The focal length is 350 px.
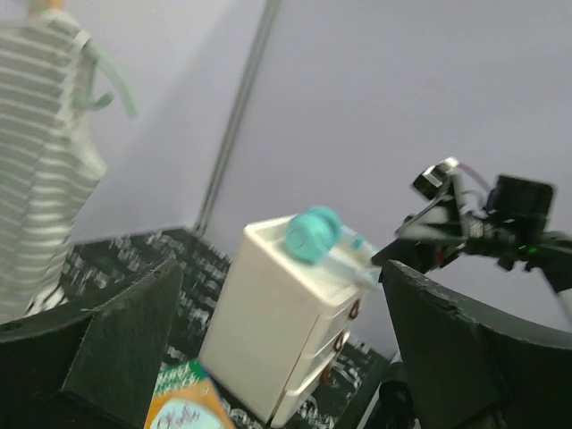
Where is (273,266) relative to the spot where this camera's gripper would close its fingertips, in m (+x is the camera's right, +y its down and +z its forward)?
(-0.020, 0.056, 0.389)

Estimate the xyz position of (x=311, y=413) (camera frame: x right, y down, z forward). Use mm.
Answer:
(44, 357, 631)

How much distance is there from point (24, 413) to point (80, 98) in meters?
0.446

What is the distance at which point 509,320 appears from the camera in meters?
0.082

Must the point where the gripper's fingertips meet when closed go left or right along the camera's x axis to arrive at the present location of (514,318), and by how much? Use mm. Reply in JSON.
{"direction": "right", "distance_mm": 57}

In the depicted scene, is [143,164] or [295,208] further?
[295,208]

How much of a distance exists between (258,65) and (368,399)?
927 mm

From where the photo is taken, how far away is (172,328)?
0.698 meters

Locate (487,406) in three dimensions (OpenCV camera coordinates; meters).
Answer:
(0.041, 0.039, 0.071)

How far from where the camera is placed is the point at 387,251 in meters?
0.513

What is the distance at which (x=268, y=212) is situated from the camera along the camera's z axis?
1.084 m

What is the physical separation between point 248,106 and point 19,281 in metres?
0.784

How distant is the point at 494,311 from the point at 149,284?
0.101 m

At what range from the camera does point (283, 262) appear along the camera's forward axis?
0.536 m

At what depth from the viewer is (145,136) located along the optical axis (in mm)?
867

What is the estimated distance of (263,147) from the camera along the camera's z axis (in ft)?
3.492

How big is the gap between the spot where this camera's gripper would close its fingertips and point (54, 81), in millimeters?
402

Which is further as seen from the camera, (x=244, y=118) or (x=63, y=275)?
(x=244, y=118)

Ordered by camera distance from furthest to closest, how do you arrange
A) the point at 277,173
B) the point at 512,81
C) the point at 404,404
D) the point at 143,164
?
the point at 277,173 > the point at 143,164 > the point at 512,81 > the point at 404,404

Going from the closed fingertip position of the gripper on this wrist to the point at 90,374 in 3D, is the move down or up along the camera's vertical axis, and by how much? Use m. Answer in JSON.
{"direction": "down", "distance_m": 0.017}

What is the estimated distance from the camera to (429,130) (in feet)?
2.741

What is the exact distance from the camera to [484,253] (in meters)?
0.481

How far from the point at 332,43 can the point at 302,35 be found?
0.095 m

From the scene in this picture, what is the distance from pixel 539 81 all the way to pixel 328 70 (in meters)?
0.484

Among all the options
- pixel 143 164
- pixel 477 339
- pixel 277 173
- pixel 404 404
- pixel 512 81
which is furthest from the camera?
pixel 277 173

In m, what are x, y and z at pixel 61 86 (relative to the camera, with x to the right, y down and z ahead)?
(-0.261, -0.152, 0.398)

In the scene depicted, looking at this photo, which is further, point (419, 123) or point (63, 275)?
point (419, 123)
